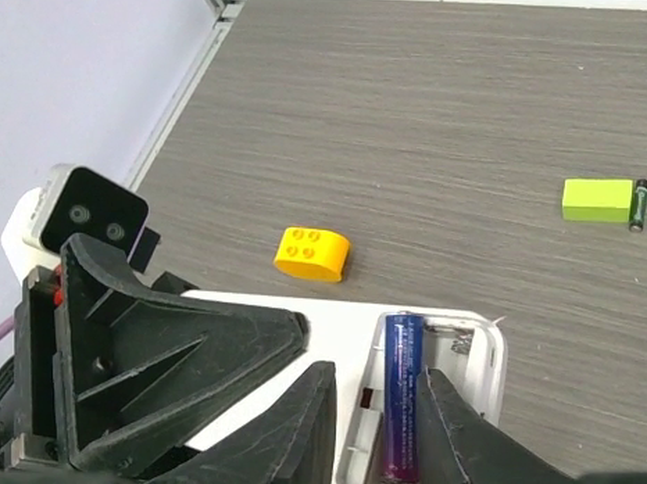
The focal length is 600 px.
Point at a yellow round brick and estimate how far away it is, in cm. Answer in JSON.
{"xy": [311, 250], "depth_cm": 50.2}
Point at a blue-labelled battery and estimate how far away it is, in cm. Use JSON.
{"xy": [401, 325], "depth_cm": 15.4}
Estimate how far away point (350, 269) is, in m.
0.531
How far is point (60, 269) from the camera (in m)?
0.239
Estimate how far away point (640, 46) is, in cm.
52.8
